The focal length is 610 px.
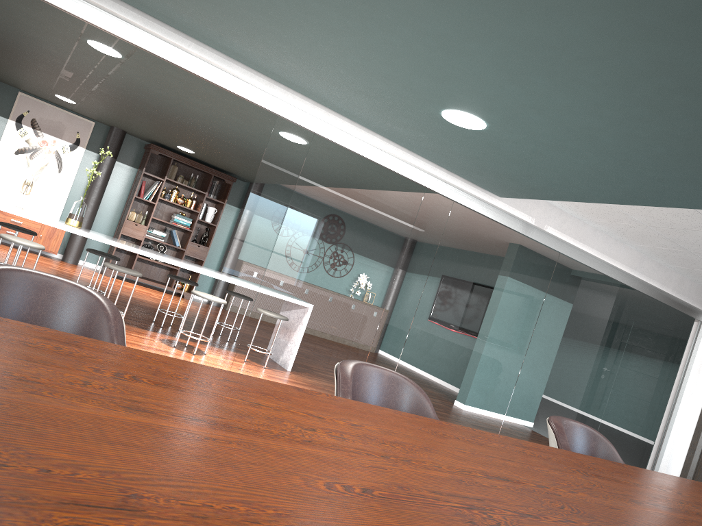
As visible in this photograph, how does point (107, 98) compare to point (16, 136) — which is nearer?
point (107, 98)

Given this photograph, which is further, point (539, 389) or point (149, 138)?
point (149, 138)

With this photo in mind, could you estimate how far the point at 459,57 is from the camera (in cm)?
250

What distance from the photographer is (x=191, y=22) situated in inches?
126

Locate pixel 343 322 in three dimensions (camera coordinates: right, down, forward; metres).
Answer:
(-0.06, 0.42, 4.32)

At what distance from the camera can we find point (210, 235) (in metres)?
9.33

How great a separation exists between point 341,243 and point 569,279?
2.33 m

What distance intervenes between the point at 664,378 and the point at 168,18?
18.9 ft

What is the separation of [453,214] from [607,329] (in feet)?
7.19

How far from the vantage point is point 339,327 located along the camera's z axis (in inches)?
170

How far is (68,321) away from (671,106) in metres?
2.19

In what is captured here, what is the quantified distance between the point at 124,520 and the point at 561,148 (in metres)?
3.00

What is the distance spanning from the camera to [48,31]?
4.47 metres

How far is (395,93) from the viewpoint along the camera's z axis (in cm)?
320

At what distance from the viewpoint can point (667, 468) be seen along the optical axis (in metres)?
6.37

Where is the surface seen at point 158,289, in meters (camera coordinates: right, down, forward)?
(-2.91, 0.40, 9.20)

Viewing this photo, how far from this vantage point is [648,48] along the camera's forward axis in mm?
1954

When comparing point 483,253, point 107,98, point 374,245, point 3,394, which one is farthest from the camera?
point 107,98

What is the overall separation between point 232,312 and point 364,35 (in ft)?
6.64

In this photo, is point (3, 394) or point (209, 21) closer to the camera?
point (3, 394)

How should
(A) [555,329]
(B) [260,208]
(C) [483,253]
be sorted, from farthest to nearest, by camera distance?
(A) [555,329] → (C) [483,253] → (B) [260,208]

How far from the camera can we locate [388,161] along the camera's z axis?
4300 millimetres

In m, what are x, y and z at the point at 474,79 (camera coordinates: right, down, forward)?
(0.54, -0.80, 2.66)
